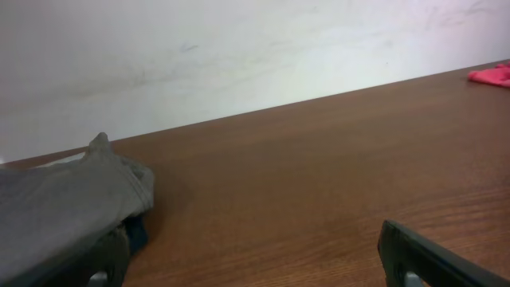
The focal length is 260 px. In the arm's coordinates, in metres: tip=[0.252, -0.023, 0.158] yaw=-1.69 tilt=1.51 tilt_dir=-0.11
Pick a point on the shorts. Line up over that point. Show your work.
Shorts: pixel (60, 202)
Spot straight below the gripper: below the image
Gap right in the image ~ -0.240 m
Gap up in the image ~ 0.153 m
Image right, in the arm's axes = (cos(yaw), sin(yaw)) = (cos(-1.69), sin(-1.69)) = (-0.119, -0.993)
Image up, in the arm's axes = (-sin(yaw), cos(yaw)) = (0.993, -0.119)
Move = gap right * image right + gap up * image up = -0.240 * (-0.119, -0.993) + 0.153 * (0.993, -0.119) = (0.180, 0.220) m
Goal = tip + move = (0.252, -0.023) + (0.180, 0.220) = (0.432, 0.197) m
Length of the move = sqrt(0.180**2 + 0.220**2) = 0.284 m
Already lined up (within 0.02 m)? 0.284 >= 0.02, so no
